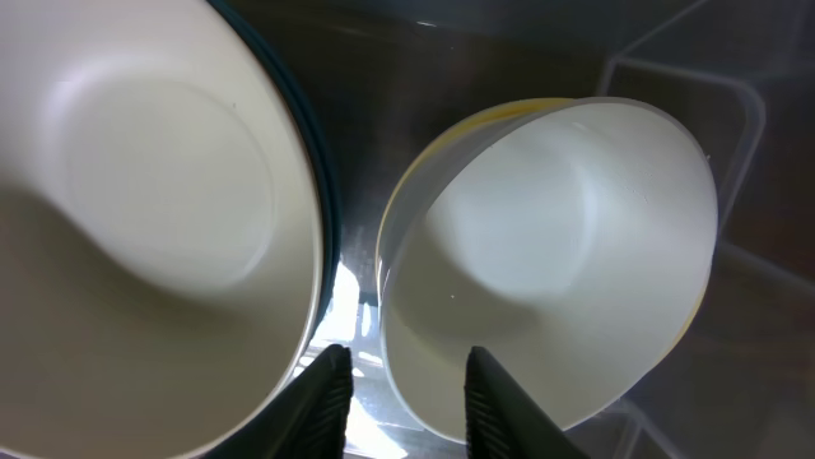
Measured against the claw, the white bowl seen at <548, 233> lies right.
The approach depth from the fingertips to the white bowl seen at <548, 233> is about 11.2 centimetres.
